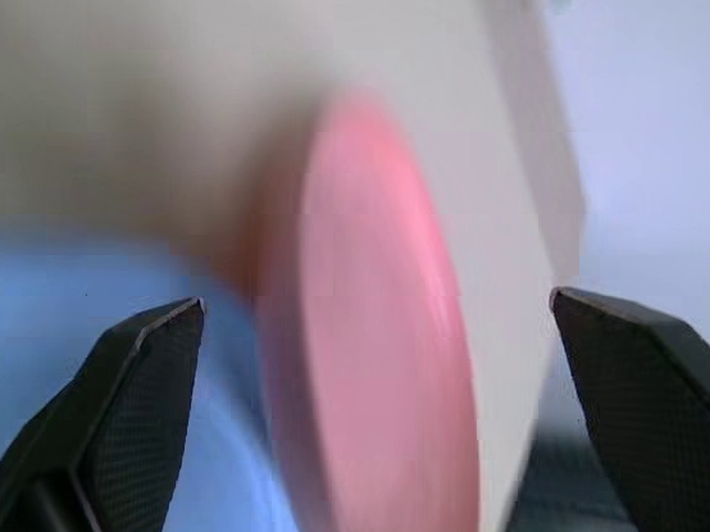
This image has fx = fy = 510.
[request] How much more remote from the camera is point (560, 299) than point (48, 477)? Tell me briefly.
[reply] Just about 0.048 m.
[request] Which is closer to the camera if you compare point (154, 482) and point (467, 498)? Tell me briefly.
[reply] The nearer one is point (154, 482).
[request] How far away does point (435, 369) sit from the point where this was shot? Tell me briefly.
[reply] Estimated at 0.268 m.
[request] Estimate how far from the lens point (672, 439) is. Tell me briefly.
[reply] Roughly 0.069 m.
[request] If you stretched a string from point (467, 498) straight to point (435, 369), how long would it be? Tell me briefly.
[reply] roughly 0.063 m
